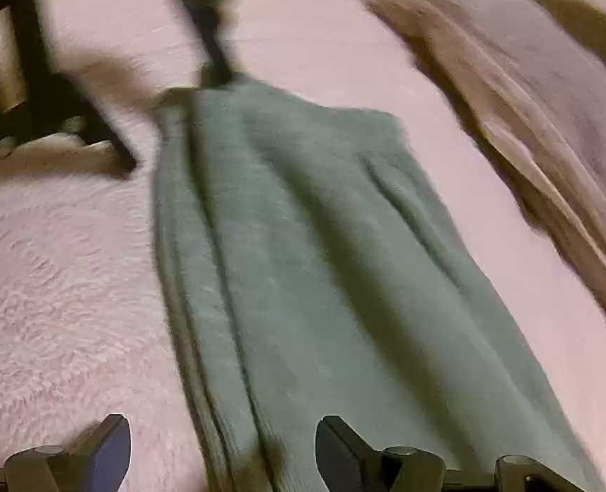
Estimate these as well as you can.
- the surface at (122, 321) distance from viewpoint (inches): 6
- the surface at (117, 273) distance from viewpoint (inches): 6
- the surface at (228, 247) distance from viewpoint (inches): 7
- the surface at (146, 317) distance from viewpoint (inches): 6
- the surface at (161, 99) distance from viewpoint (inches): 8
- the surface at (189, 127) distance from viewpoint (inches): 8
